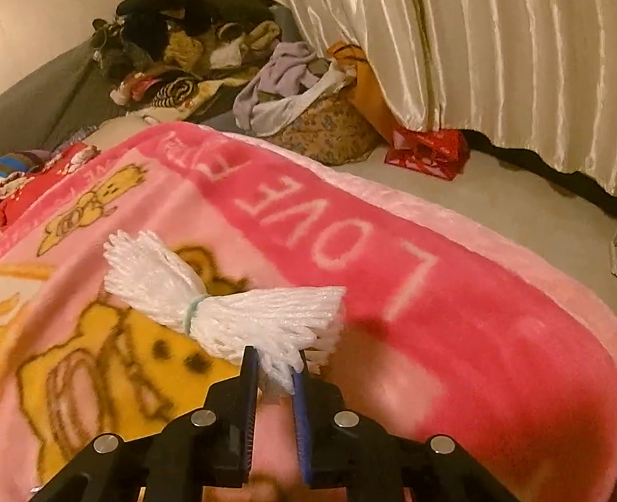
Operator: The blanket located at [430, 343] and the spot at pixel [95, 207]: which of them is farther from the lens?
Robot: the spot at pixel [95, 207]
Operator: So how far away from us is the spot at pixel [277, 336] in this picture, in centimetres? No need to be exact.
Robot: 12 centimetres
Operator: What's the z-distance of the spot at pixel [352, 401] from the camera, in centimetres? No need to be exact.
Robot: 13 centimetres
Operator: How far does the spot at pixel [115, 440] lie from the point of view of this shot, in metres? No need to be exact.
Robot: 0.06 metres
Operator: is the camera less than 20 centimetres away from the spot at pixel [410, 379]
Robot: yes
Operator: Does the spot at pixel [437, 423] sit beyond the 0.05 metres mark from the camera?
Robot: yes
